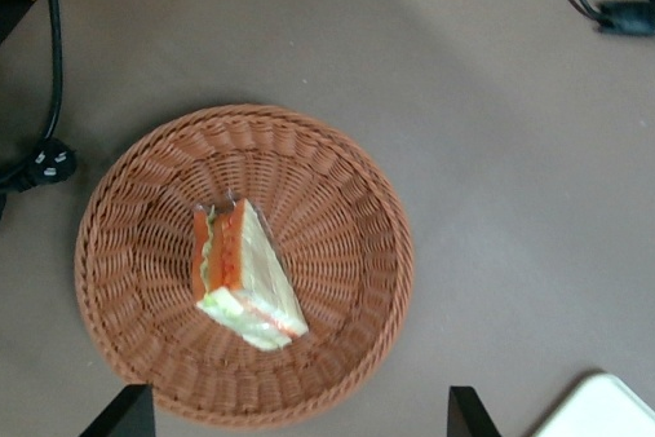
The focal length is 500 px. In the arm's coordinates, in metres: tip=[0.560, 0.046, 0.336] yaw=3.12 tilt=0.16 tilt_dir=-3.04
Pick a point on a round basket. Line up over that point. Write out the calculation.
Round basket: at (352, 344)
Where the gripper would land: (275, 240)
Gap right in the picture ≈ 0.070 m
Gap up in the picture ≈ -0.104 m
Picture right, in the arm's axes = (cos(yaw), sin(yaw)) = (cos(3.12), sin(3.12)) = (-1.000, 0.022)
Picture up, in the arm's axes = (-sin(yaw), cos(yaw)) = (-0.022, -1.000)
Move = gap right × picture right + gap up × picture up = 0.070 × (-1.000, 0.022) + (-0.104) × (-0.022, -1.000) = (-0.068, 0.106) m
Target = tip + move = (0.560, 0.046) + (-0.068, 0.106) = (0.492, 0.152) m
Distance to move = √((-0.068)² + 0.106²) = 0.126 m
Lined up before the move (within 0.02 m)? 0.126 ≥ 0.02, so no
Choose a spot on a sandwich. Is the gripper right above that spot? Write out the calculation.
Sandwich: at (244, 277)
Where the gripper would land: (275, 240)
Gap right in the picture ≈ -0.026 m
Gap up in the picture ≈ -0.010 m
Picture right, in the arm's axes = (cos(yaw), sin(yaw)) = (cos(3.12), sin(3.12)) = (-1.000, 0.022)
Picture up, in the arm's axes = (-sin(yaw), cos(yaw)) = (-0.022, -1.000)
Move = gap right × picture right + gap up × picture up = -0.026 × (-1.000, 0.022) + (-0.010) × (-0.022, -1.000) = (0.026, 0.009) m
Target = tip + move = (0.560, 0.046) + (0.026, 0.009) = (0.586, 0.055) m
Distance to move = √(0.026² + 0.009²) = 0.028 m
Lined up (within 0.02 m)? 0.028 ≥ 0.02, so no
